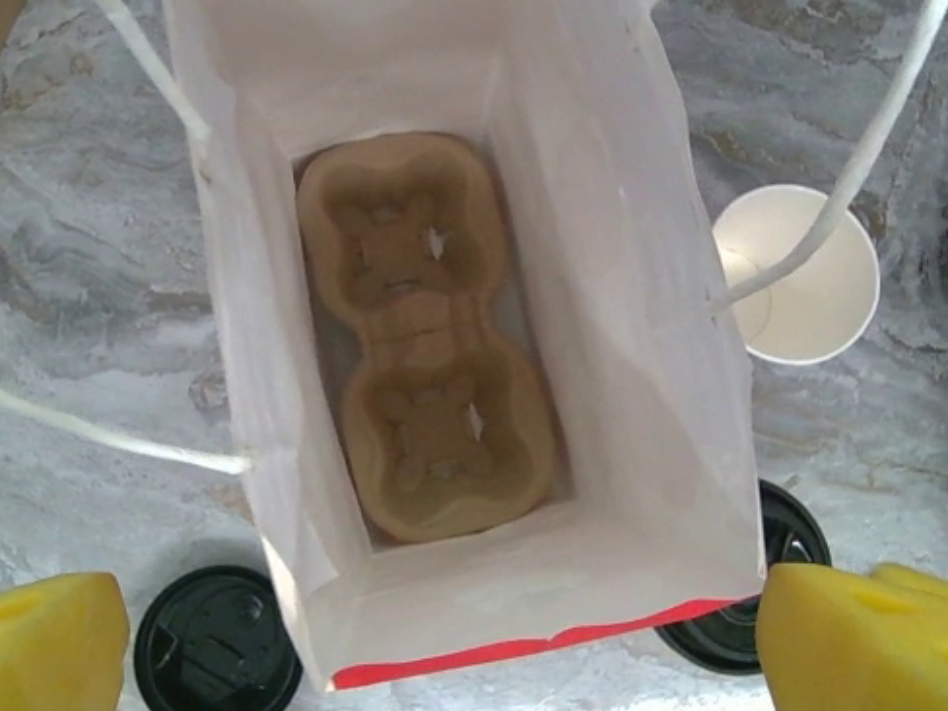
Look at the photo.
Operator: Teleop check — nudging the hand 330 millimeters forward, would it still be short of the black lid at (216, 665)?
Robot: No
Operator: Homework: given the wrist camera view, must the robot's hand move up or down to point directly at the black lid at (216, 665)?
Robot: Down
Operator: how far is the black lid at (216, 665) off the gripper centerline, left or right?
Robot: Left 119 millimeters
